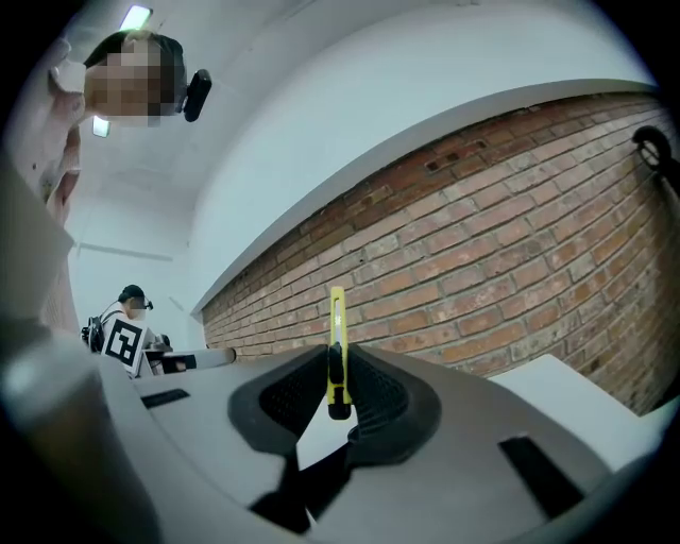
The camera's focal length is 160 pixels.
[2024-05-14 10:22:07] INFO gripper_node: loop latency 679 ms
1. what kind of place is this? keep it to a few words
a white room with brickwork
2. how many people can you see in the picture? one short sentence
there are two people in view.
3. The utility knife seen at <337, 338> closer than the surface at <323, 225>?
yes
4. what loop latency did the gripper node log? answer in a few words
679 ms
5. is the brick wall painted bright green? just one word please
no
